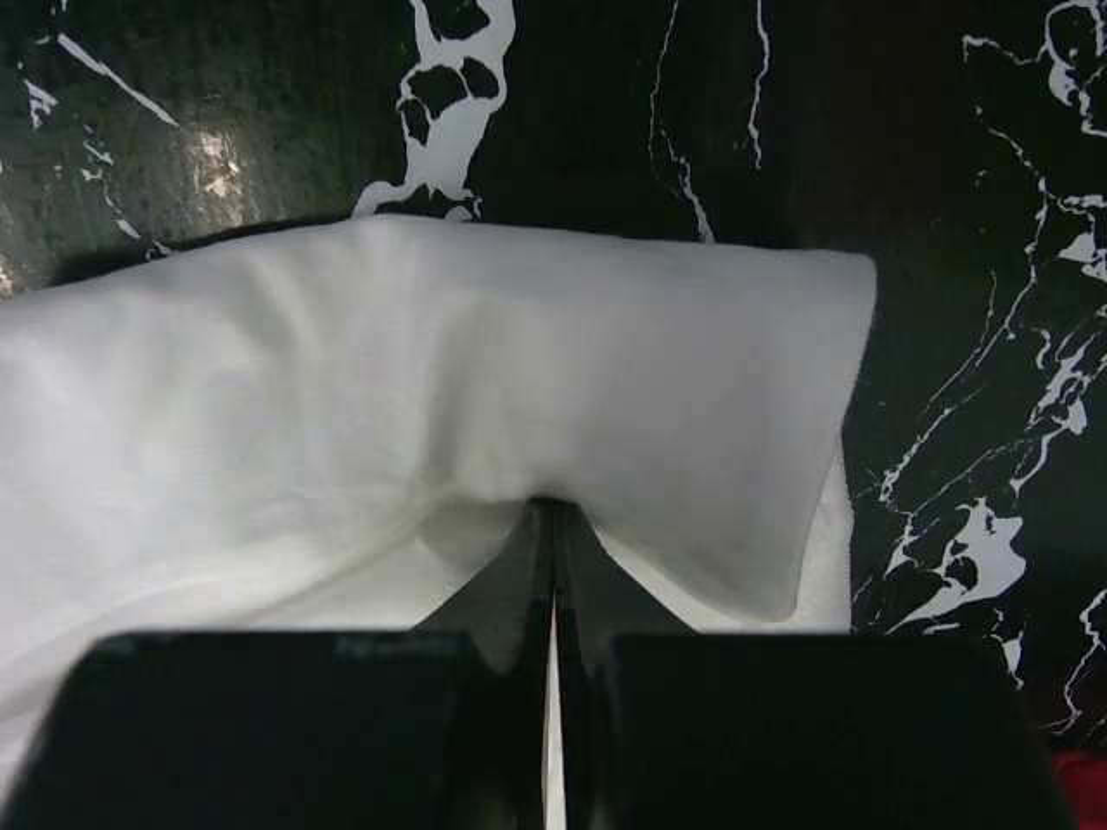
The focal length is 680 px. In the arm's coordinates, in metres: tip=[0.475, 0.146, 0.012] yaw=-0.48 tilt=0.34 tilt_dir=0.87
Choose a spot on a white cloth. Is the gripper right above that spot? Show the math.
White cloth: at (294, 427)
Spot straight below the gripper: (552, 510)
Gap right in the image ≈ -0.050 m
Gap up in the image ≈ 0.026 m
Image right, in the arm's axes = (cos(yaw), sin(yaw)) = (cos(-0.48), sin(-0.48)) = (0.887, -0.462)
Image up, in the arm's axes = (-sin(yaw), cos(yaw)) = (0.462, 0.887)
Move = gap right × image right + gap up × image up = -0.050 × (0.887, -0.462) + 0.026 × (0.462, 0.887) = (-0.032, 0.046) m
New position = tip + move = (0.475, 0.146) + (-0.032, 0.046) = (0.443, 0.192) m
Length of the move = √((-0.032)² + 0.046²) = 0.056 m
Lined up (within 0.02 m)? 0.056 ≥ 0.02, so no
